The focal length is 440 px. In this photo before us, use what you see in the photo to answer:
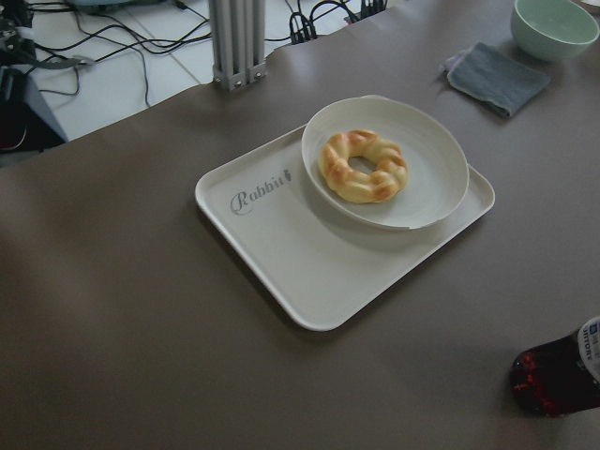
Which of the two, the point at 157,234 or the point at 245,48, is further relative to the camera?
the point at 245,48

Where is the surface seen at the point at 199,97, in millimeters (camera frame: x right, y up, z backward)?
(-137, 177, -591)

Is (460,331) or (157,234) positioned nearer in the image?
(460,331)

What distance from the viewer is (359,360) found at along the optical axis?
40.0 centimetres

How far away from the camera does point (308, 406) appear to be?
374 millimetres

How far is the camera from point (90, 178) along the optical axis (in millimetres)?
502

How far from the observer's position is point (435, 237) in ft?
1.594

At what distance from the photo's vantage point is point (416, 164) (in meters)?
0.549

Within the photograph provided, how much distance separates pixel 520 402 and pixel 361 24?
2.038 feet

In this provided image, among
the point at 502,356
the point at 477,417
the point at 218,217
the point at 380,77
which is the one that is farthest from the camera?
the point at 380,77

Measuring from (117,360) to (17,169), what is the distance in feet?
0.904

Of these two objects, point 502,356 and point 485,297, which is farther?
point 485,297

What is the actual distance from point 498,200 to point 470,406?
25.7cm

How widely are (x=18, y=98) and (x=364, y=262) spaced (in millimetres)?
651

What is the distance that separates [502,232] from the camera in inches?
19.69

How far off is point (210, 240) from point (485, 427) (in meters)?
0.312

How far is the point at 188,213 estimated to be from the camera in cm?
48.0

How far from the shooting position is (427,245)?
0.479m

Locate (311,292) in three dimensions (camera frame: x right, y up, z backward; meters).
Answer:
(0.011, -0.065, -0.434)

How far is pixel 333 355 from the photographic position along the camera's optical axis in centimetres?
40.1

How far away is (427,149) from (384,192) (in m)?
0.133

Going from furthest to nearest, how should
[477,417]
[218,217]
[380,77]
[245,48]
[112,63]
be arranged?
[112,63] > [380,77] > [245,48] > [218,217] > [477,417]

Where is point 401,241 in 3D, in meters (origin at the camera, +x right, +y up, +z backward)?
(0.111, -0.015, -0.479)
